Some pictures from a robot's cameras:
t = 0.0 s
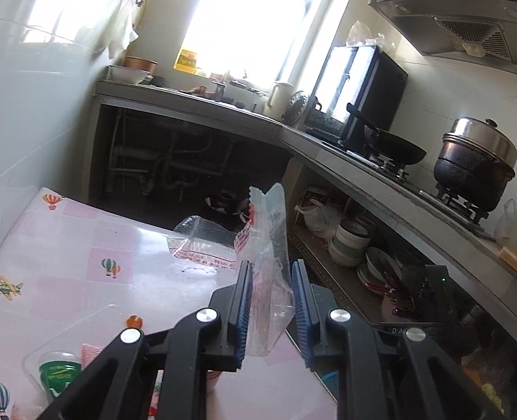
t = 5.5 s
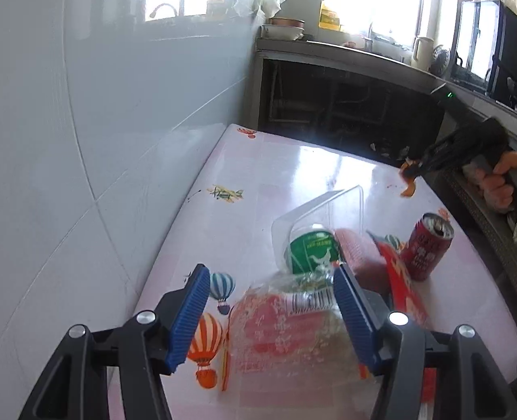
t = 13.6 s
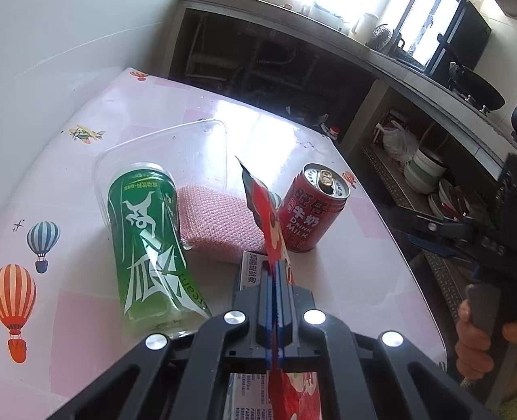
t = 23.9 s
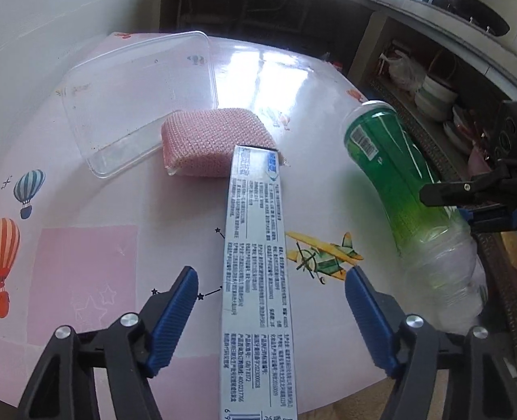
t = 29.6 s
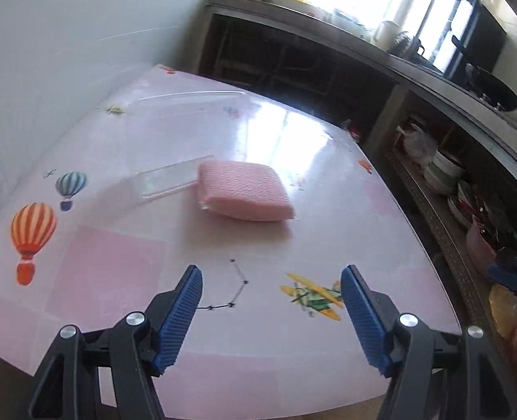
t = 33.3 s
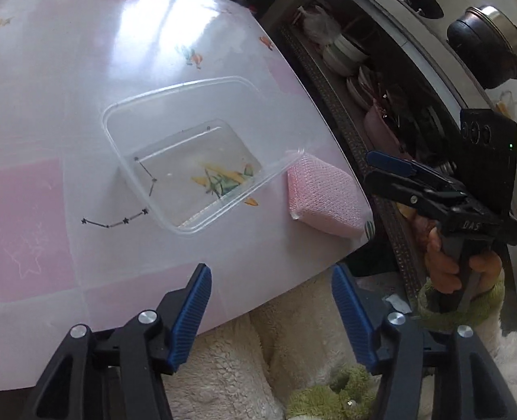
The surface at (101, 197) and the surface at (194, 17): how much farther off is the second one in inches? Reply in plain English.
The additional distance from the camera to the surface at (194, 17), beyond the surface at (101, 197), is 6.4in.
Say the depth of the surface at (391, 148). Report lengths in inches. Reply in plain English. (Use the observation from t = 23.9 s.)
The surface at (391, 148) is at a depth of 7.5in.
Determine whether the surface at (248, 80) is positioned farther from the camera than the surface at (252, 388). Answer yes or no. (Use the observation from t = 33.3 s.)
Yes.
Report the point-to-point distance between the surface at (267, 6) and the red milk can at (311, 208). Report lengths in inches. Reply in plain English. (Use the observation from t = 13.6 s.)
Measured in 3D, the distance from the surface at (267, 6) to the red milk can at (311, 208) is 41.3in.
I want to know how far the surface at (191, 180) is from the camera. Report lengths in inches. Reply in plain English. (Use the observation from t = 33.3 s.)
In camera coordinates, the surface at (191, 180) has a depth of 7.9in.
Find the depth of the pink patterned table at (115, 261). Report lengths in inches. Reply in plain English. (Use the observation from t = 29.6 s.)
Along the camera's viewing axis, the pink patterned table at (115, 261) is 7.4in out.
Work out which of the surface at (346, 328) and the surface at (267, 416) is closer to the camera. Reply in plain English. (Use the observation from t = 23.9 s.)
Looking at the surface at (346, 328) and the surface at (267, 416), what sits nearer the lens is the surface at (267, 416).
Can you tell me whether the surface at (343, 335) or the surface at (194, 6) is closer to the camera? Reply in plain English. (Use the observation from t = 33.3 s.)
Of the surface at (343, 335) and the surface at (194, 6), the lower depth value goes to the surface at (343, 335).
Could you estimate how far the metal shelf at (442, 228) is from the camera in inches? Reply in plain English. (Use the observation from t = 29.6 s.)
Relative to the camera, the metal shelf at (442, 228) sits at a depth of 25.5in.
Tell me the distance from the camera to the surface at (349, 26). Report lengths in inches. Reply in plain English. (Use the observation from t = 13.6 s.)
The estimated depth of the surface at (349, 26) from the camera is 48.2in.
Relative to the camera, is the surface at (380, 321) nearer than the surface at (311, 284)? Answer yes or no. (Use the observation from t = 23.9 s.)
Yes.
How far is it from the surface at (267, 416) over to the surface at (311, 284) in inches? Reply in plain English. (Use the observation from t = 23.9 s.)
The real-world distance between the surface at (267, 416) and the surface at (311, 284) is approximately 4.1in.
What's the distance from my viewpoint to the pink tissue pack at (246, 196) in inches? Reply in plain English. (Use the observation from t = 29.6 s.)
The pink tissue pack at (246, 196) appears at a camera distance of 9.9in.
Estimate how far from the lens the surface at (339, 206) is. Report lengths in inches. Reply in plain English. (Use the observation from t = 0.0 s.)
Seen from the camera, the surface at (339, 206) lies at a depth of 47.3in.
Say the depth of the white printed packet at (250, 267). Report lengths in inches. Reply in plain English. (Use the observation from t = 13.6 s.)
In camera coordinates, the white printed packet at (250, 267) has a depth of 7.8in.
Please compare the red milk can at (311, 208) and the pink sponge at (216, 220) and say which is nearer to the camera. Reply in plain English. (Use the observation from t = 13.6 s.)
Looking at the red milk can at (311, 208) and the pink sponge at (216, 220), the camera sits closer to the pink sponge.
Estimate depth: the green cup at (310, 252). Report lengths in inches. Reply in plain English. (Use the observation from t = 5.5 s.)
The camera is separated from the green cup at (310, 252) by 10.2in.
